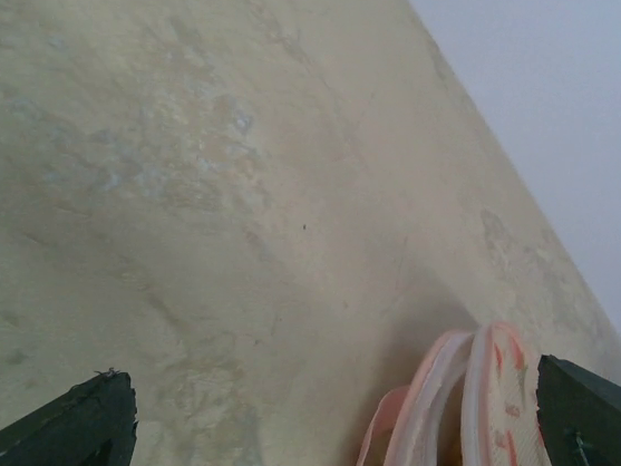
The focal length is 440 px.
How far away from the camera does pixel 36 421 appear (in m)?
0.071

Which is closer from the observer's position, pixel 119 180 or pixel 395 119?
pixel 119 180

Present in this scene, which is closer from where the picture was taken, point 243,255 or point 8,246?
point 8,246

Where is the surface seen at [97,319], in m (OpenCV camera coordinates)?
(-0.079, 0.032, 0.163)

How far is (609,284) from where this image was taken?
2.141 ft

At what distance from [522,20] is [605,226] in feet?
1.031

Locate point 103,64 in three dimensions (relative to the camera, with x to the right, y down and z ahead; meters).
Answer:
(-0.095, -0.077, 0.201)

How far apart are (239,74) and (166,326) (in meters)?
0.158

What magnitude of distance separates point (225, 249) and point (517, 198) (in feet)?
1.534

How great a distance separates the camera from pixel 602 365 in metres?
0.587

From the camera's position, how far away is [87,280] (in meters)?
0.166

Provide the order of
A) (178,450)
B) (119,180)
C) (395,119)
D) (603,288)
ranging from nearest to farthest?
(178,450) < (119,180) < (395,119) < (603,288)

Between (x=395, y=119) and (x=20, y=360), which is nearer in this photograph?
(x=20, y=360)

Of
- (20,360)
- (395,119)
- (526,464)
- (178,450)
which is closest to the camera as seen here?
(20,360)

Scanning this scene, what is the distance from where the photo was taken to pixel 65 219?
0.168 metres

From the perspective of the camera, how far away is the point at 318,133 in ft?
0.986

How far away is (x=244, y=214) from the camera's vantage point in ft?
0.755

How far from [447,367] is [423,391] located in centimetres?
2.3

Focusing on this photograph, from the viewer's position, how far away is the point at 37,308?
0.498 ft

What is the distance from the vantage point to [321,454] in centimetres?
21.3

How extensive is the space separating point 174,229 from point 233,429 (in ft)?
0.299

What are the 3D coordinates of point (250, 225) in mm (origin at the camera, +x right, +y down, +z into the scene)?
(-31, -4, 230)

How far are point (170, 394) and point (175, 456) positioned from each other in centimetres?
2.3
